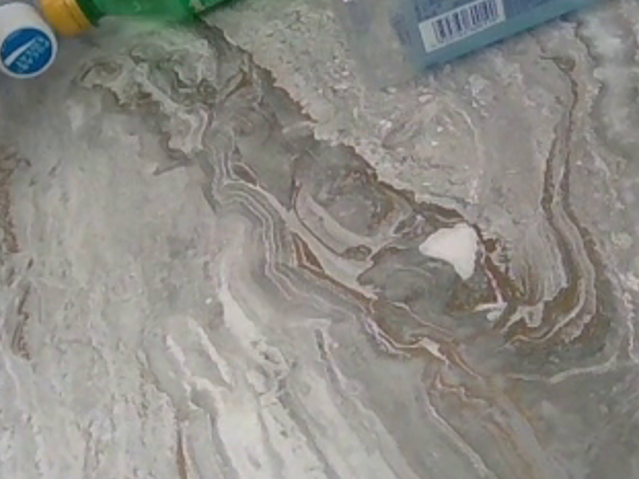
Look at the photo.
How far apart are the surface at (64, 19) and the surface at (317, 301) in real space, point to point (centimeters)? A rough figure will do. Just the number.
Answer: 20
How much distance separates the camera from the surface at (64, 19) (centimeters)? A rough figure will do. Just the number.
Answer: 37
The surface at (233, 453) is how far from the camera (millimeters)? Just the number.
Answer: 258
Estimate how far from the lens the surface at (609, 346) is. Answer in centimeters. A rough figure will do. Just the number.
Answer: 24
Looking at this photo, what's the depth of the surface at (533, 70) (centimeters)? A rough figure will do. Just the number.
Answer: 31
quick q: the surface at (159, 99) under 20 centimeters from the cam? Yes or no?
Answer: no
